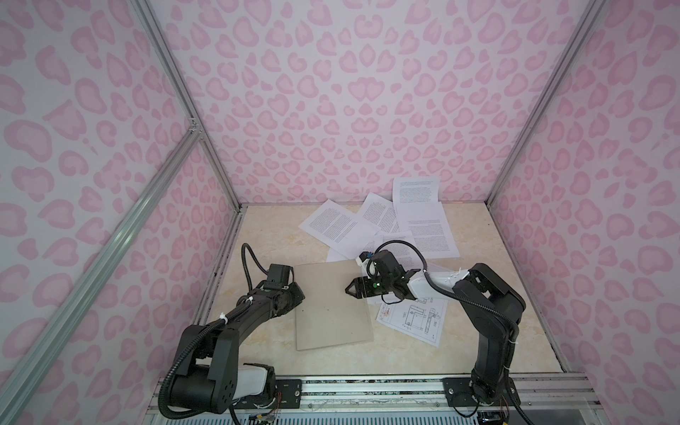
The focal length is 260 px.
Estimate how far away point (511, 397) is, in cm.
73.6
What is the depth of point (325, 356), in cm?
81.9
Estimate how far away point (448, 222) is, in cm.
115.3
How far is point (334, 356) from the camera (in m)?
0.817
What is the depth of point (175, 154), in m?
0.831
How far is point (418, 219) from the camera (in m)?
1.176
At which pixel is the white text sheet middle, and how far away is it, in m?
(374, 203), 1.234 m
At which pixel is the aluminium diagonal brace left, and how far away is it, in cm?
(77, 283), 54.5 cm
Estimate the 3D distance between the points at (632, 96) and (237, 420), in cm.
128.3
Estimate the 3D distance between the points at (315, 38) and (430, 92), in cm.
40.7
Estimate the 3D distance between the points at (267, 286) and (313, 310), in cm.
23.4
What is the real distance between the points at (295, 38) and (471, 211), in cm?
96.5
